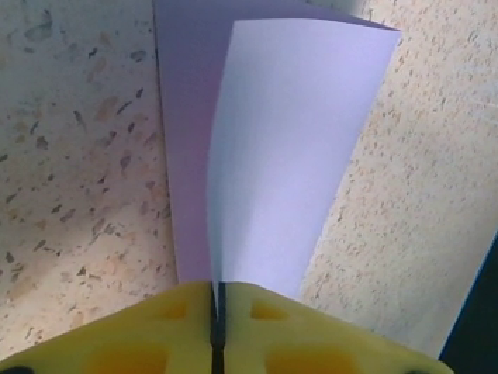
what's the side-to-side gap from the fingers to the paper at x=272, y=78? Best guess: 0.012 meters right.
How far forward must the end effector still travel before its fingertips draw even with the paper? Approx. 0.049 meters.
